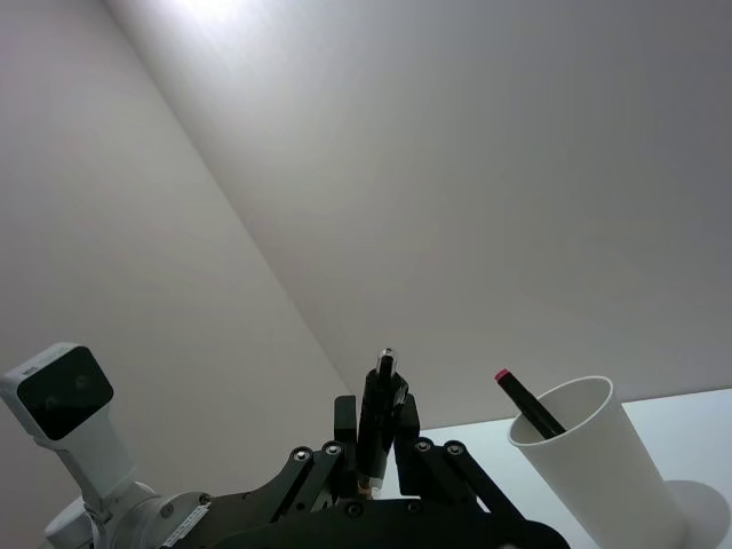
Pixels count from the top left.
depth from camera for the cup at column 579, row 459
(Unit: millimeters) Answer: I'd estimate 305mm.
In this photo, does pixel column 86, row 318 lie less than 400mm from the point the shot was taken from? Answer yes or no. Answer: No.
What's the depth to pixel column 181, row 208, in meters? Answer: Around 0.968m.
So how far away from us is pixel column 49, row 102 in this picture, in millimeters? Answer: About 881mm.
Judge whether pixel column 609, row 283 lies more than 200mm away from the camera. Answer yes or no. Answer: Yes.
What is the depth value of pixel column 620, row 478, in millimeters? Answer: 305mm from the camera.
